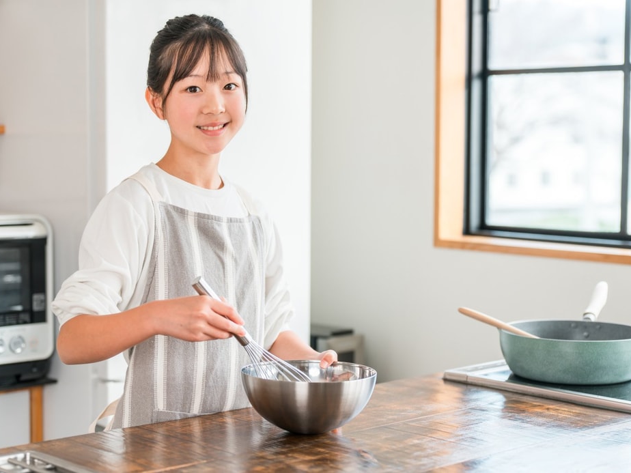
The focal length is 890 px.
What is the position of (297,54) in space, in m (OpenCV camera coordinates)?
(-0.06, -0.57, 2.77)

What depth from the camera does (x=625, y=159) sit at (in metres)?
2.90

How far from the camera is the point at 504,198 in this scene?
10.8 ft

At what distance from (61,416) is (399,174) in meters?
1.51

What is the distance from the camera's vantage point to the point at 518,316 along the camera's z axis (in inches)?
118

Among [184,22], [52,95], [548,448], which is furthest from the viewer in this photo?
[52,95]

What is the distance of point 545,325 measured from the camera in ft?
5.83

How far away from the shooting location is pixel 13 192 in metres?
2.64

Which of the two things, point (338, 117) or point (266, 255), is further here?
point (338, 117)

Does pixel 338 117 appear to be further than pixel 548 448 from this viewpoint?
Yes

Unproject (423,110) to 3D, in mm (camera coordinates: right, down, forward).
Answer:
(392, -460, 3235)

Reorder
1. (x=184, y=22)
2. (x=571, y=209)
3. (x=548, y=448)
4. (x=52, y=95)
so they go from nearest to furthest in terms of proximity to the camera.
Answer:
(x=548, y=448) < (x=184, y=22) < (x=52, y=95) < (x=571, y=209)

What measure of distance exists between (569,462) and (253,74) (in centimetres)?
179

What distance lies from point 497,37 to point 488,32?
0.04m

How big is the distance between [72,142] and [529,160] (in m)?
1.66

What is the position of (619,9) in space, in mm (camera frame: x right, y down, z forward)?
(1007, -755, 2947)

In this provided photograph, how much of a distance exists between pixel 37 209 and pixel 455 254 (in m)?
1.44

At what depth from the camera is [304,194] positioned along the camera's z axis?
9.36 feet

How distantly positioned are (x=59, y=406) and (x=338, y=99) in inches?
64.9

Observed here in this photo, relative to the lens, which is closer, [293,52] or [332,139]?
[293,52]

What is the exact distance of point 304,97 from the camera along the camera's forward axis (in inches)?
111

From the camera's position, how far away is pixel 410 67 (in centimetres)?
326

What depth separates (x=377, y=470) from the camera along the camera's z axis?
1095 mm
